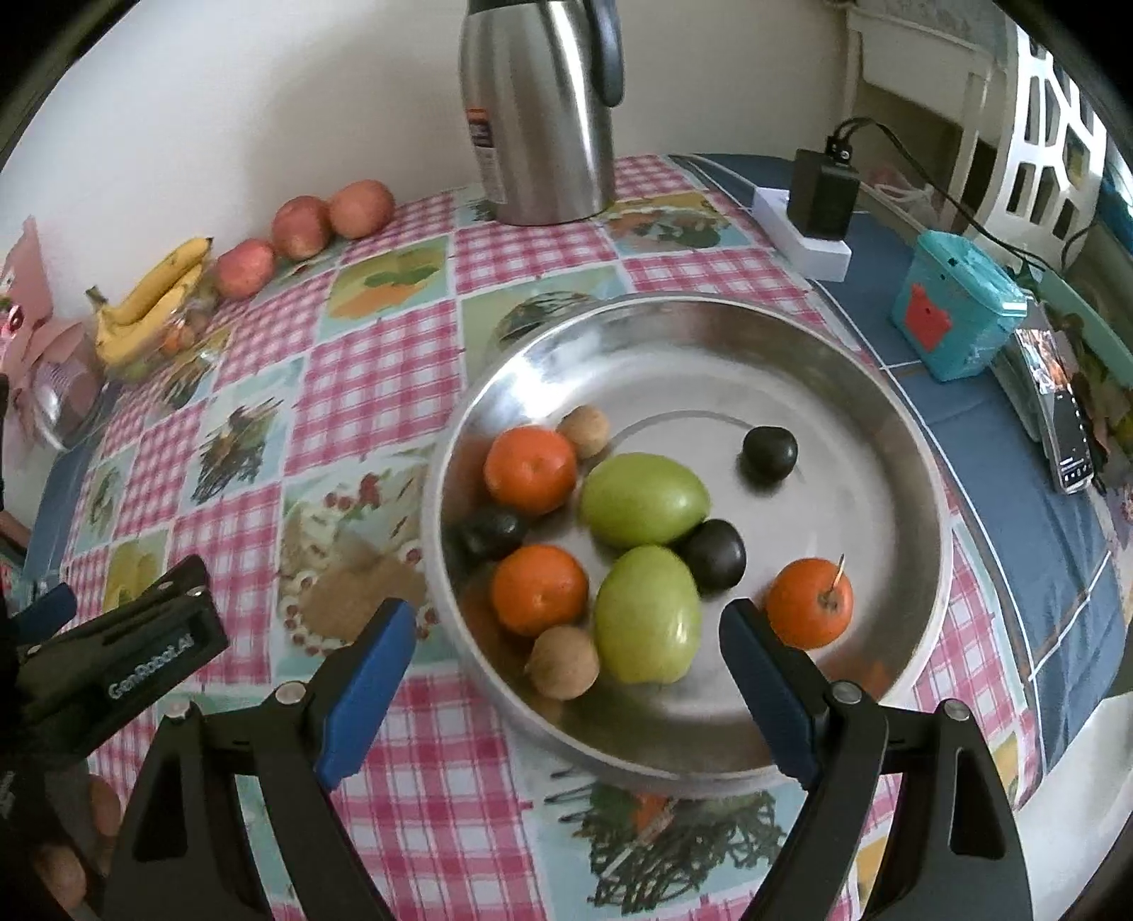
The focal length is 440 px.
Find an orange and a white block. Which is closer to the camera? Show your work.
Orange: at (540, 586), depth ~ 15.2 cm
White block: at (823, 260), depth ~ 25.3 cm
Comparison: 15.2 < 25.3
Closer: orange
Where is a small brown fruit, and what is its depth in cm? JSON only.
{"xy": [560, 669], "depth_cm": 13.5}
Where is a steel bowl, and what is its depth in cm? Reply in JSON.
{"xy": [682, 372], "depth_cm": 22.6}
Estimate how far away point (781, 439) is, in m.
0.180
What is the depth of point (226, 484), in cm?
23.5
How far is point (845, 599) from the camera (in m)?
0.134
